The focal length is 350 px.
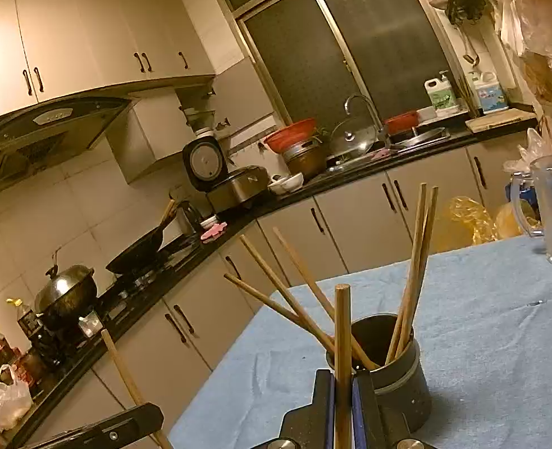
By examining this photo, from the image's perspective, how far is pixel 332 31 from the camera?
6.125 ft

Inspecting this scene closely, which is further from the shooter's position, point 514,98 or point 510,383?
point 514,98

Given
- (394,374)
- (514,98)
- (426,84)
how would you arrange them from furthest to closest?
1. (426,84)
2. (514,98)
3. (394,374)

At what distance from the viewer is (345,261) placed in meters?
1.699

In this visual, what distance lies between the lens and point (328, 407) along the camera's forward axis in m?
0.090

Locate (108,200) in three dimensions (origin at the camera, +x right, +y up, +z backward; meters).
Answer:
(-0.901, 0.160, -1.703)

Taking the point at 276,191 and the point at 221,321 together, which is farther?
the point at 276,191

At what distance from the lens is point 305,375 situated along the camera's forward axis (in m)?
0.436

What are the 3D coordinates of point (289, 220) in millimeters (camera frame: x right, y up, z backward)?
(67, 20, -1742)

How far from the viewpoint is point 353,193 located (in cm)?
154.8

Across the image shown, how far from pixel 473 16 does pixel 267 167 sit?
5.109ft

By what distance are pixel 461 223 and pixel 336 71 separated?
5.119 feet

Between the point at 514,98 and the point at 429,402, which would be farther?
the point at 514,98

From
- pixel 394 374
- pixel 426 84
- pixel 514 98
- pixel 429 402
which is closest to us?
pixel 394 374

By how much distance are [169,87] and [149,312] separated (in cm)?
136.0

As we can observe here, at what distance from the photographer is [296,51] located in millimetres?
2016

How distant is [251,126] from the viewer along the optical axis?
7.304 ft

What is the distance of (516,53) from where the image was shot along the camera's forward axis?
2.300 ft

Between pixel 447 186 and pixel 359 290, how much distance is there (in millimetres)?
992

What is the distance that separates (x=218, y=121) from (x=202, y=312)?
143.8 centimetres

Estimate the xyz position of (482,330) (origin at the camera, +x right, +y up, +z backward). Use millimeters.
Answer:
(244, -120, -343)

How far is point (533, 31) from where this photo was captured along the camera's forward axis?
43.9cm

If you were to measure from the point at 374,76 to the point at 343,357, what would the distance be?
208.5cm
